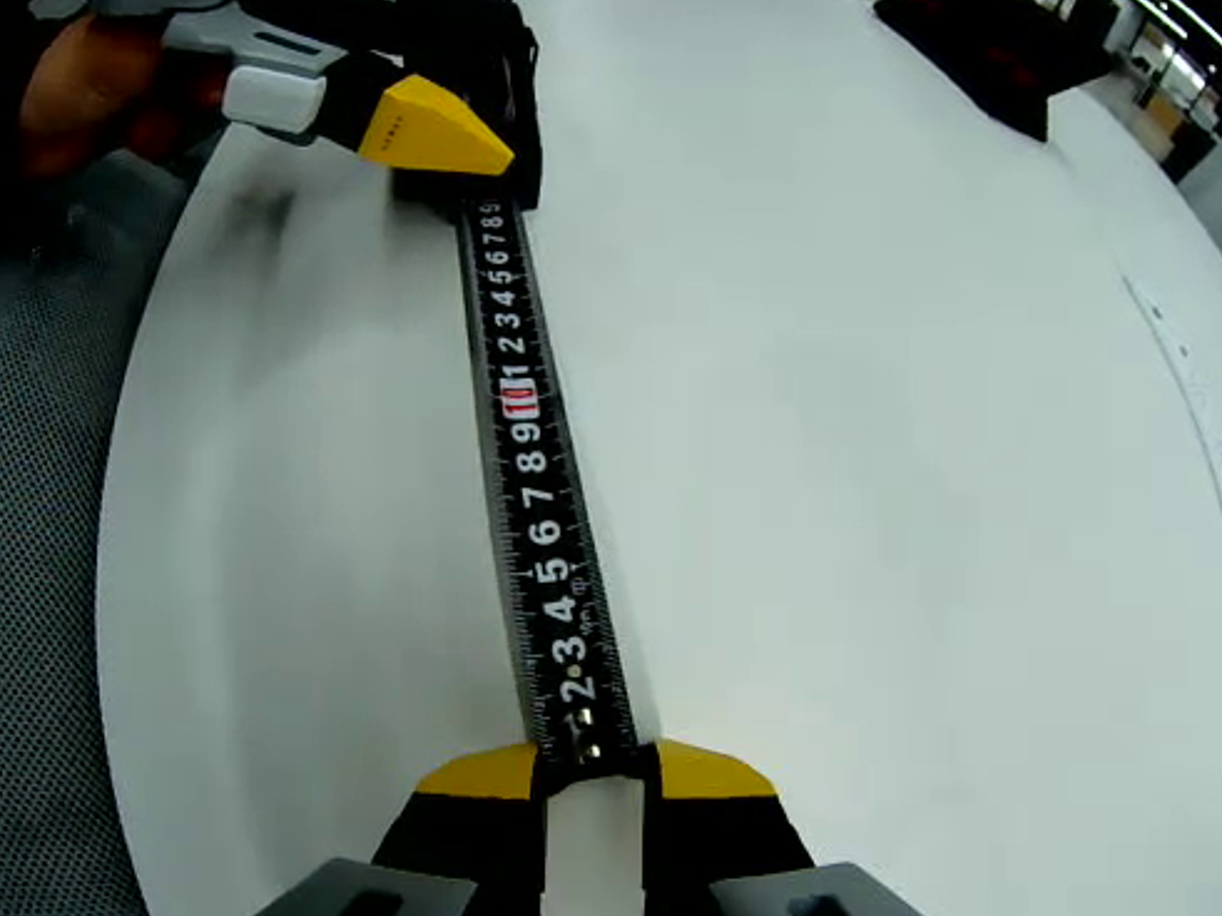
[request] Could you tell me the width of the tape measure (mm)?
[reply] 22
[request] What's the range from the camera to the tape measure (mm)?
[reply] 117
